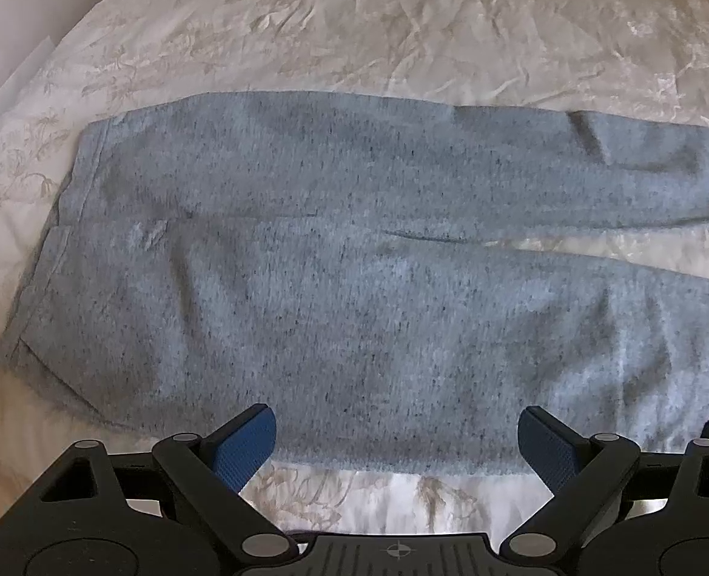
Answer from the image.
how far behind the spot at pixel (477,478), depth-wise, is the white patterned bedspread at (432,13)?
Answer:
26.2cm
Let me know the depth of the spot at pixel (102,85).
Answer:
54.5cm
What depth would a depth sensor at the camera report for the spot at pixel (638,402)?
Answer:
26.8cm
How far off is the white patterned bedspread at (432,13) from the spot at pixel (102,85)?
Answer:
48.3cm
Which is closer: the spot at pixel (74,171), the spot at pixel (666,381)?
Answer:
the spot at pixel (666,381)
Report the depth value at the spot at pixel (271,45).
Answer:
53.8cm
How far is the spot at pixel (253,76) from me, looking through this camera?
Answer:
50.1cm
